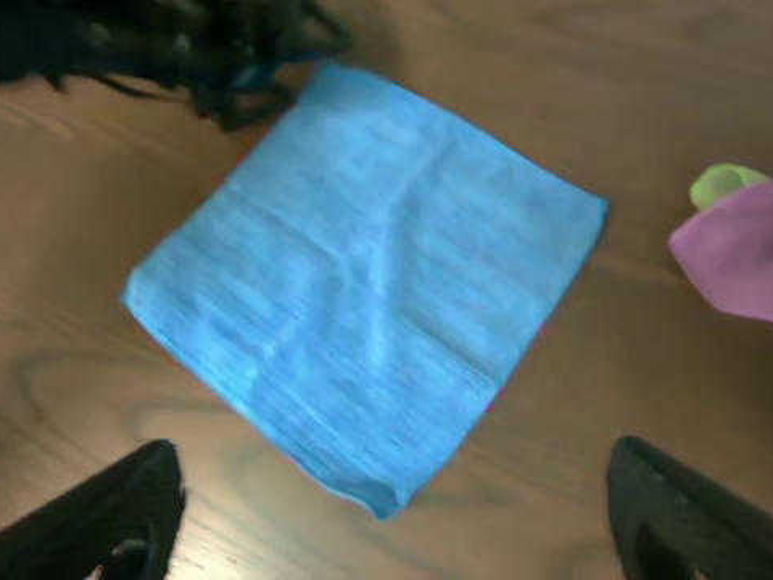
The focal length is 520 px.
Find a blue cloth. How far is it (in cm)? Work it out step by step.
Position in the image: (350, 292)
Edges: (246, 417), (487, 136)
Span in the image = sqrt((487 - 246)**2 + (417 - 136)**2) = 370 px
Physical span ~ 30.3 cm
Distance = focal length * physical span / span in the image = 520 * 30.3 / 370 = 42.6 cm
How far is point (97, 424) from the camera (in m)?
0.404
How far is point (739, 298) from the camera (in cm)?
36.5
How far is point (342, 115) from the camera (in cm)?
47.6
